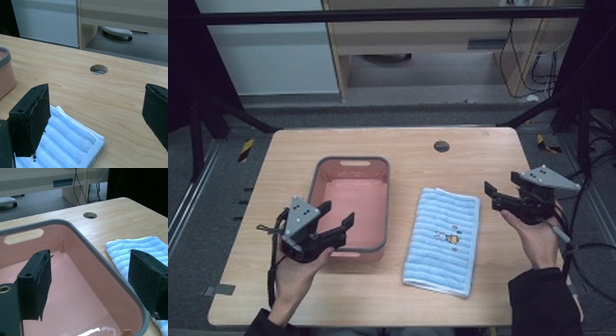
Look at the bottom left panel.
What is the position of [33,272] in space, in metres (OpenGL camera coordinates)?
(-0.024, -0.010, -0.070)

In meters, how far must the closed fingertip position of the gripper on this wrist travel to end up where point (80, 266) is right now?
0.21

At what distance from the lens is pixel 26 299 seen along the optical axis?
0.07m

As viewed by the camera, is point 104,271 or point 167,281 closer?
point 167,281

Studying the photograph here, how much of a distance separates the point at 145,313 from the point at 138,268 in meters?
0.12

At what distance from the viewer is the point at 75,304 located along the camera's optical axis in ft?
0.90

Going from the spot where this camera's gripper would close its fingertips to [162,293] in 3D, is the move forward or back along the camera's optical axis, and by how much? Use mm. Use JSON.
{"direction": "back", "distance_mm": 39}

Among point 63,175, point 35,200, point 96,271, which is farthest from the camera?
point 35,200

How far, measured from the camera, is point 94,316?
26.1 cm

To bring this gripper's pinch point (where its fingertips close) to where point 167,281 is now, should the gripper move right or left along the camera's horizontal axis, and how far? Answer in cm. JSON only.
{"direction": "right", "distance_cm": 3.5}

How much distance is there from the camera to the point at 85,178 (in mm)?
1551

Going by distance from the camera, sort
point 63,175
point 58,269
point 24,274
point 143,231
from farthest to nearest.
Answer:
point 63,175
point 143,231
point 58,269
point 24,274

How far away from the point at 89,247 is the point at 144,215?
15.16 inches

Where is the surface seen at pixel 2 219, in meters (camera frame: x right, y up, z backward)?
(-0.858, 0.342, -1.539)

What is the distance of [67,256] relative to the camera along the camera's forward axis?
0.36 metres

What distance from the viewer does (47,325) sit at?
0.24 meters

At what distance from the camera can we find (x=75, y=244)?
0.32m

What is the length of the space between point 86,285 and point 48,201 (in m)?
1.84

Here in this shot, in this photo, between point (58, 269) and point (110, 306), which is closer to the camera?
point (110, 306)

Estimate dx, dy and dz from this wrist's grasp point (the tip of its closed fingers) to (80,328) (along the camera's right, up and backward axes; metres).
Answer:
(-0.009, -0.121, -0.131)

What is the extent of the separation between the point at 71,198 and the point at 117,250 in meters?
1.69

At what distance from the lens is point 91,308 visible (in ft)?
0.89

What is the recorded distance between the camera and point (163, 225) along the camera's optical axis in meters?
0.52

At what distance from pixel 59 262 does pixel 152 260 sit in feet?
0.92

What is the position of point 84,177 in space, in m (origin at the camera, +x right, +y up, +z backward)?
(0.001, 0.756, -1.540)

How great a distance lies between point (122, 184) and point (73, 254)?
49.32 inches

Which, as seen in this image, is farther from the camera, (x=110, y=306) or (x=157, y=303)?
(x=110, y=306)
